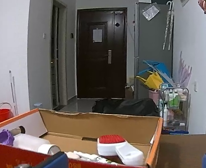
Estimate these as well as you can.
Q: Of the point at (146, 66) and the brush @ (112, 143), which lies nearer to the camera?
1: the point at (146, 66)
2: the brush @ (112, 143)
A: 2
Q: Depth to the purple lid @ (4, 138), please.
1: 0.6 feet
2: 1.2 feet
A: 2
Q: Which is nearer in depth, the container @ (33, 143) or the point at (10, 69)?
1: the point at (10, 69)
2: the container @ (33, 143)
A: 2
